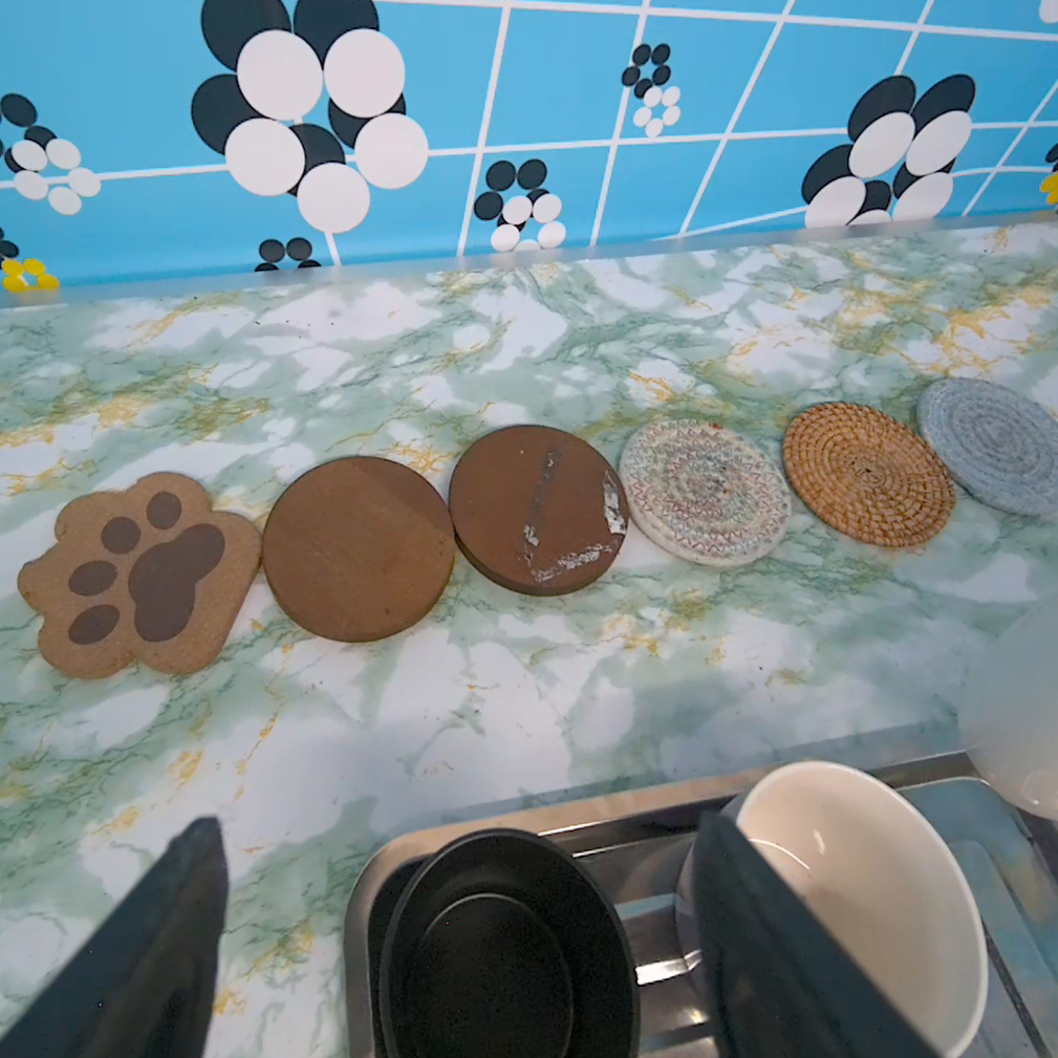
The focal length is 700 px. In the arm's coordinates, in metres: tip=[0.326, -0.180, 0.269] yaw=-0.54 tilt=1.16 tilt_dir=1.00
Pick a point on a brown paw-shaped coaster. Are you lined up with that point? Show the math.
Brown paw-shaped coaster: pixel (143, 578)
Spot straight below the gripper: (406, 1000)
Gap right in the picture ≈ -0.152 m
Gap up in the picture ≈ 0.177 m
Picture right, in the arm's axes = (cos(yaw), sin(yaw)) = (cos(-0.54), sin(-0.54)) = (0.858, -0.514)
Picture up, in the arm's axes = (-sin(yaw), cos(yaw)) = (0.514, 0.858)
Move = gap right * picture right + gap up * picture up = -0.152 * (0.858, -0.514) + 0.177 * (0.514, 0.858) = (-0.039, 0.230) m
Target = tip + move = (0.326, -0.180) + (-0.039, 0.230) = (0.287, 0.050) m
Length of the move = sqrt((-0.039)^2 + 0.230^2) = 0.233 m
Lined up (within 0.02 m)? 0.233 >= 0.02, so no
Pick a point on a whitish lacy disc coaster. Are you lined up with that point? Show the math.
Whitish lacy disc coaster: pixel (709, 499)
Spot straight below the gripper: (406, 1000)
Gap right in the picture ≈ 0.179 m
Gap up in the picture ≈ 0.234 m
Picture right, in the arm's axes = (cos(yaw), sin(yaw)) = (cos(-0.54), sin(-0.54)) = (0.858, -0.514)
Picture up, in the arm's axes = (-sin(yaw), cos(yaw)) = (0.514, 0.858)
Move = gap right * picture right + gap up * picture up = 0.179 * (0.858, -0.514) + 0.234 * (0.514, 0.858) = (0.274, 0.109) m
Target = tip + move = (0.326, -0.180) + (0.274, 0.109) = (0.600, -0.071) m
Length of the move = sqrt(0.274^2 + 0.109^2) = 0.295 m
Lined up (within 0.02 m)? 0.295 >= 0.02, so no
